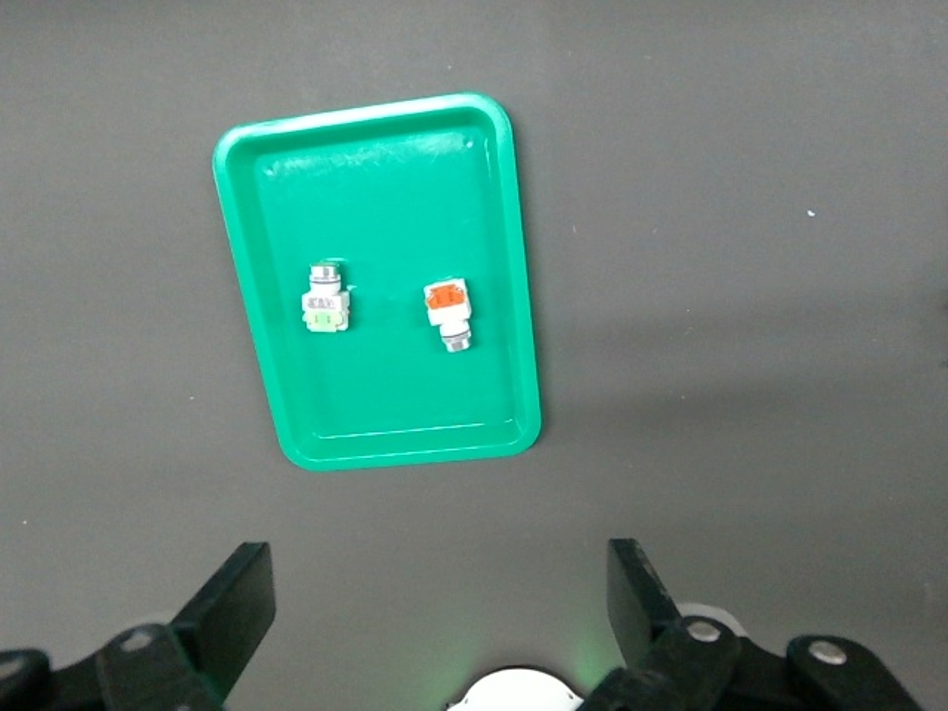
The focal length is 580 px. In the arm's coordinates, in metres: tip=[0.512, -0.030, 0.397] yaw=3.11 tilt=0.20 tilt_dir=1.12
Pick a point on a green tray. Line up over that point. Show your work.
Green tray: pixel (400, 193)
Where the gripper would land: (501, 315)
Error right in the picture ≈ -0.091 m
Error up in the picture ≈ 0.114 m
Picture right, in the arm's axes = (cos(yaw), sin(yaw)) = (cos(3.11), sin(3.11)) = (-1.000, 0.032)
Picture up, in the arm's axes = (-sin(yaw), cos(yaw)) = (-0.032, -1.000)
Move = error right × picture right + error up × picture up = -0.091 × (-1.000, 0.032) + 0.114 × (-0.032, -1.000) = (0.087, -0.117) m
Target = tip + move = (0.512, -0.030) + (0.087, -0.117) = (0.599, -0.147) m
Length of the move = √(0.087² + (-0.117)²) = 0.146 m
Already lined up (within 0.02 m)? 0.146 ≥ 0.02, so no
